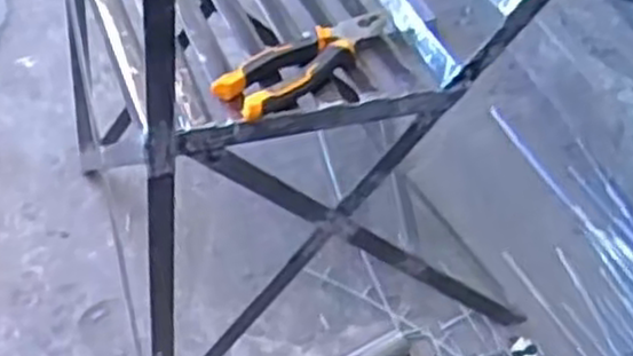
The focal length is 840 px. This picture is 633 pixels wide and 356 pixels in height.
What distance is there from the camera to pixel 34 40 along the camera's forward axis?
55.36 inches

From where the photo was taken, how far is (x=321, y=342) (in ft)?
3.451

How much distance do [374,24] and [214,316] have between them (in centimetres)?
47.0

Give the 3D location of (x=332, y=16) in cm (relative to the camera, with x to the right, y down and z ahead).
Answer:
(1.5, -16.1, 83.5)

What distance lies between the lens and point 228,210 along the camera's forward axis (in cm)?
116.9

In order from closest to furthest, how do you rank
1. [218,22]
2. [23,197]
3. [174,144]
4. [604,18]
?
[174,144], [218,22], [23,197], [604,18]

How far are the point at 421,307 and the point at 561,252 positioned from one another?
9.44 inches

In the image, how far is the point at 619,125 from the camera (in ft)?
4.133

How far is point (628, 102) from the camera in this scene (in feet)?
4.123

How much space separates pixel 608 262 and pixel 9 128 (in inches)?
35.21

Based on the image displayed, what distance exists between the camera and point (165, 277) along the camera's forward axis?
31.02 inches

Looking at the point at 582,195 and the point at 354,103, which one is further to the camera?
the point at 582,195

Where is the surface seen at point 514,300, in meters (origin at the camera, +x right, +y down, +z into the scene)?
(0.257, 0.159, 1.118)

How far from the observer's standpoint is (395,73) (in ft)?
2.509

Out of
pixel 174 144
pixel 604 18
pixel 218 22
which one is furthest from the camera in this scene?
pixel 604 18

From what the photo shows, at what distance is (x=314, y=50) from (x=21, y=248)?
1.899 ft

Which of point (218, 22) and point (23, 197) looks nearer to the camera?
point (218, 22)

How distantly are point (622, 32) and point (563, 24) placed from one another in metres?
0.091

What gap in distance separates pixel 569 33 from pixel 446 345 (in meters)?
0.582

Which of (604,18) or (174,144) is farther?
(604,18)

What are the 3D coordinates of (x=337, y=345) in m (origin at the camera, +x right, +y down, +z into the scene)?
(0.024, 0.204, 1.044)

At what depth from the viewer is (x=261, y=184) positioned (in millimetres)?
766

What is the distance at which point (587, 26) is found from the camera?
135.3cm
